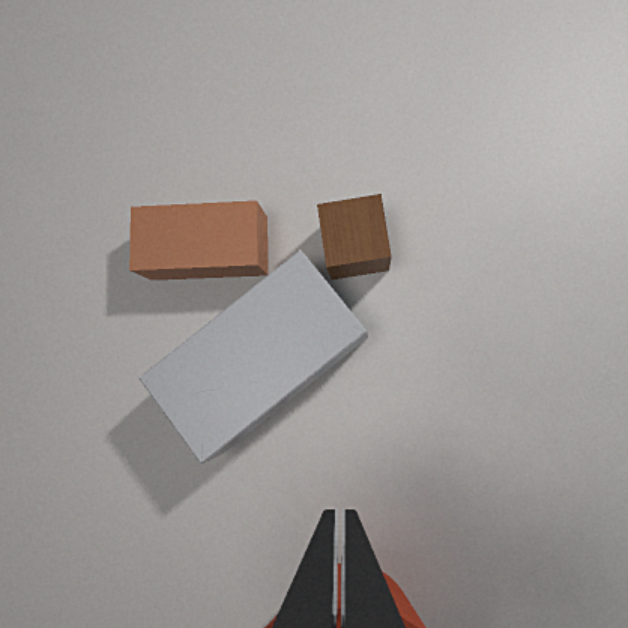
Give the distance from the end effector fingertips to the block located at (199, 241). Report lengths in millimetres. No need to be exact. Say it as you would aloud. One hundred sixty-four millimetres.
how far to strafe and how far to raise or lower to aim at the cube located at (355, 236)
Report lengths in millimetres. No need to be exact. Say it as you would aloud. Right: seven millimetres and up: sixty-two millimetres.
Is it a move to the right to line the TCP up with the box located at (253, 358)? No.
